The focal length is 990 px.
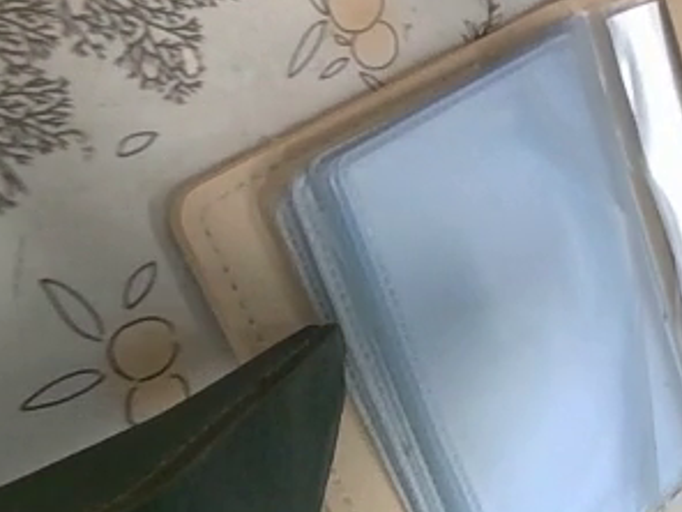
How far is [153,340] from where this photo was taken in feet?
0.486

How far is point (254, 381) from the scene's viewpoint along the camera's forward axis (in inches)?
4.84

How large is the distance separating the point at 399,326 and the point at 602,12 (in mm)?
68

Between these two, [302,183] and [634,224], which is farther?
[634,224]

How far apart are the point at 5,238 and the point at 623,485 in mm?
114

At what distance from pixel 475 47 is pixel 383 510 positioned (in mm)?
79

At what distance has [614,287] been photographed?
0.179 meters

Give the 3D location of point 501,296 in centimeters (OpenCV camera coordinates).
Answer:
(2.7, 0.7, 16.6)

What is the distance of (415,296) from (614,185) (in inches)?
1.85

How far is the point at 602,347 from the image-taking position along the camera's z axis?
0.178m

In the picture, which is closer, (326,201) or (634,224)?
(326,201)

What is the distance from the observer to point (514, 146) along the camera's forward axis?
0.166 meters

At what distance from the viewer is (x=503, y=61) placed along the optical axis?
165mm

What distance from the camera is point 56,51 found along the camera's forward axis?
13.7cm

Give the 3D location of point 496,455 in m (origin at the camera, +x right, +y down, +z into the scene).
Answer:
(0.026, 0.034, 0.166)

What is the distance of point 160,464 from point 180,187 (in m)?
0.058

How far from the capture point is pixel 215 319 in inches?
6.01

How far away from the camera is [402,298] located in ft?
0.514

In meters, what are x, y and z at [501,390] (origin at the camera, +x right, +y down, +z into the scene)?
(0.027, 0.023, 0.166)

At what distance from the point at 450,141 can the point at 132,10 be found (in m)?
0.050

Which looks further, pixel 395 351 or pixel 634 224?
pixel 634 224
